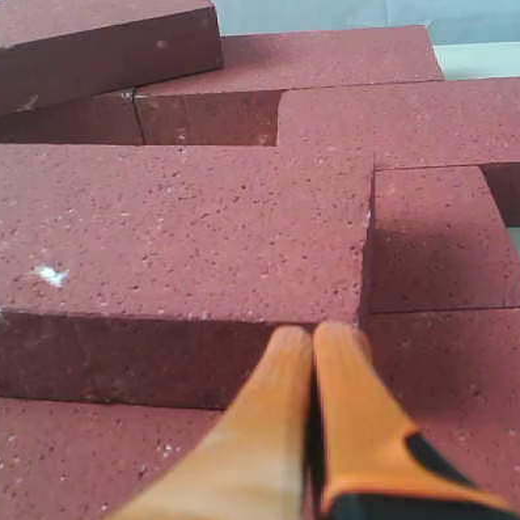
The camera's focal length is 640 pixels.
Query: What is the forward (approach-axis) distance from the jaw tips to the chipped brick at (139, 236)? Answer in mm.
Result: Around 144 millimeters.
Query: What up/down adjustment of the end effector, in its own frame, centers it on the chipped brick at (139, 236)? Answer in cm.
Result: Down: 3.4 centimeters.
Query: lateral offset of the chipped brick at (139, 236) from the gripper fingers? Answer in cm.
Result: Left: 7.1 centimeters.
